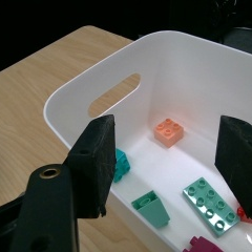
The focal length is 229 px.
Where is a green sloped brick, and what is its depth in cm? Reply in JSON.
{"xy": [151, 207], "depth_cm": 26.1}
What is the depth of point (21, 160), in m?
0.349
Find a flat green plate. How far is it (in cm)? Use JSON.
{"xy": [210, 205], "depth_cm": 26.4}
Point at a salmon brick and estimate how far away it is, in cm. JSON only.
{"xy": [168, 129], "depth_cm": 32.2}
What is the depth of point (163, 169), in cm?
31.3
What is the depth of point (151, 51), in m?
0.277
